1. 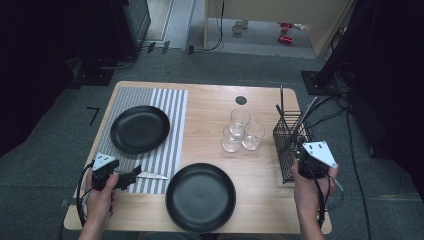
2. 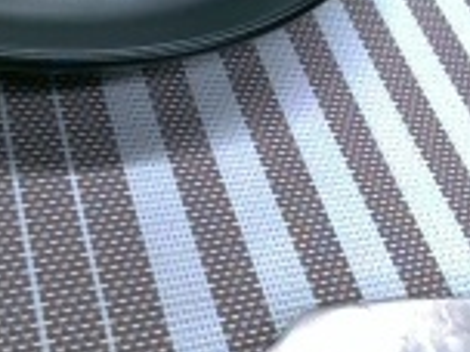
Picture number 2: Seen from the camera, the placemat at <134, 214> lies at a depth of 14.9 centimetres.
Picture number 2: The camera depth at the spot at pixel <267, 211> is 16.0 centimetres.
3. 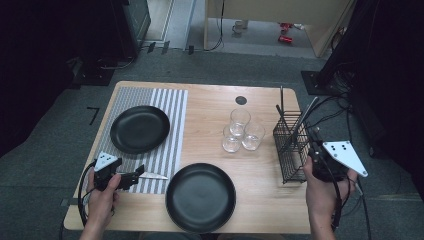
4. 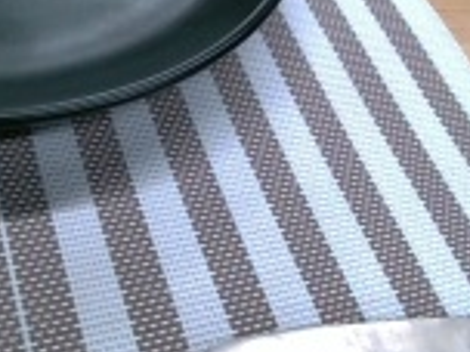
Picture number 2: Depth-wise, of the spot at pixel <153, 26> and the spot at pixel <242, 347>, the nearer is the spot at pixel <242, 347>.
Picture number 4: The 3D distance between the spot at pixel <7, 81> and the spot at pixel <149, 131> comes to 4.1 centimetres.
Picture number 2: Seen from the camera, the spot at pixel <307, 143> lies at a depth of 17.4 centimetres.
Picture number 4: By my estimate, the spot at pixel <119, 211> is 16.9 centimetres from the camera.
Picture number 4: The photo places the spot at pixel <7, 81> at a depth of 16.9 centimetres.
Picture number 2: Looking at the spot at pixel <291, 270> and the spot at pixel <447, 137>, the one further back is the spot at pixel <447, 137>.
